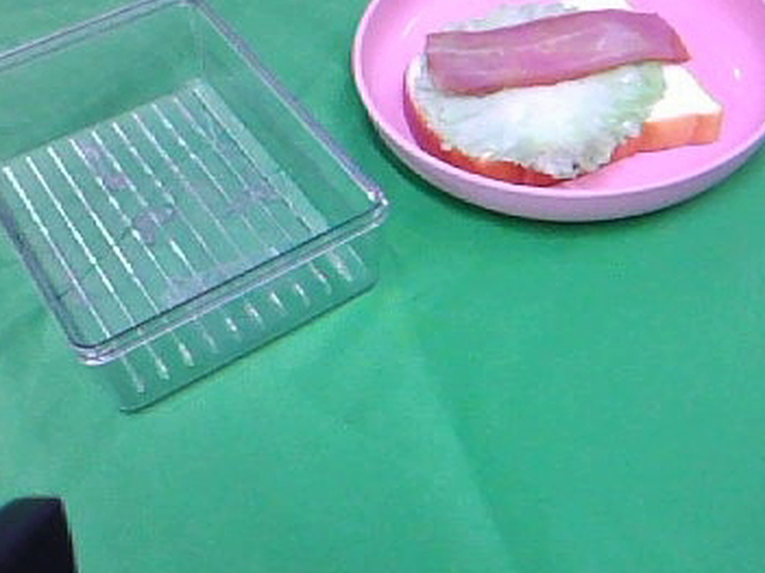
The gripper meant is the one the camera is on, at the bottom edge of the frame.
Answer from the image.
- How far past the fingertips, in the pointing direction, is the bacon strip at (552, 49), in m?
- 0.421 m.
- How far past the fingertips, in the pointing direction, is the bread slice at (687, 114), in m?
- 0.389 m.
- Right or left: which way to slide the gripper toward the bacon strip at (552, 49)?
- Right.
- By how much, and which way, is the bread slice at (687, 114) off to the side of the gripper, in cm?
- 12.5 cm right.
